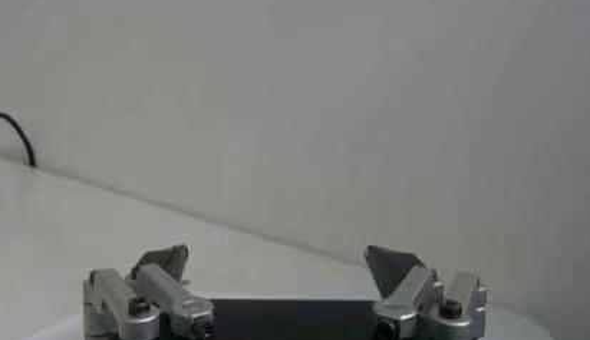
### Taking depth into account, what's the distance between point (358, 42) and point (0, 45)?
0.448 m

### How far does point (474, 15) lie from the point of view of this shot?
0.460 m

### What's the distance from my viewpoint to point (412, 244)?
0.517 m

